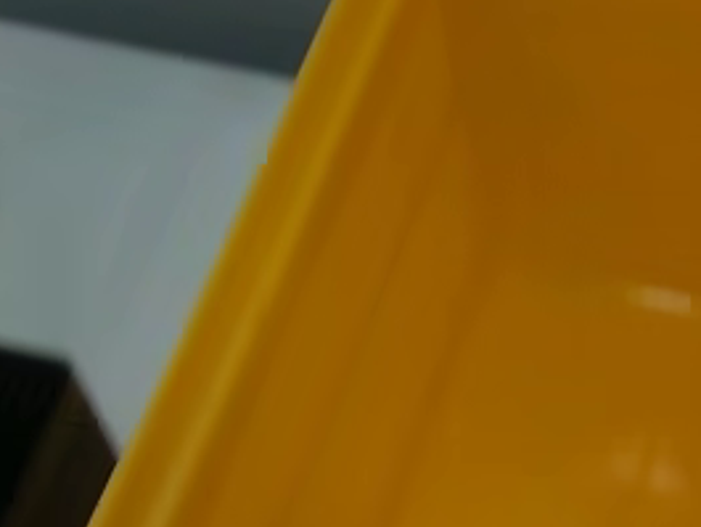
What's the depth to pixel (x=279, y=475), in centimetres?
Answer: The depth is 30.4 cm.
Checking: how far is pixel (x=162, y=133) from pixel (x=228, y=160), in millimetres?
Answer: About 22 mm apart.
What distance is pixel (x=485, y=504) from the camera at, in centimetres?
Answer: Its depth is about 37.4 cm.
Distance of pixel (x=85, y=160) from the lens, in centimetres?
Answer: 44.8 cm from the camera.
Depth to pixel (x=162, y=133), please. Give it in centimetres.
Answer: It's roughly 45.0 cm from the lens.
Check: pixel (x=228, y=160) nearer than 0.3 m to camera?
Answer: No.
